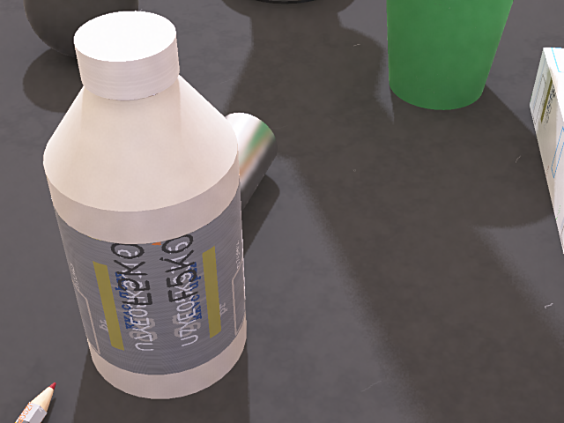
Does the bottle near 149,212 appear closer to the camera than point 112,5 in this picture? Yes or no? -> yes
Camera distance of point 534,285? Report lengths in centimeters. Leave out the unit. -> 35.0
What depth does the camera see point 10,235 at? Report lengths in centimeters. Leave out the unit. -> 37.4
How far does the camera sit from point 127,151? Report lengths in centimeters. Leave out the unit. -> 24.1
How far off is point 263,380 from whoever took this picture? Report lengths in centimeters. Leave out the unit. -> 31.2
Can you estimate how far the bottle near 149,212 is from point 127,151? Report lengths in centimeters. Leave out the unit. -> 2.0
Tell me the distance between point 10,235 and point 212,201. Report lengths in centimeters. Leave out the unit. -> 15.9
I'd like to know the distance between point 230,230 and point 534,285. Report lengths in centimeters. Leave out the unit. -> 15.1
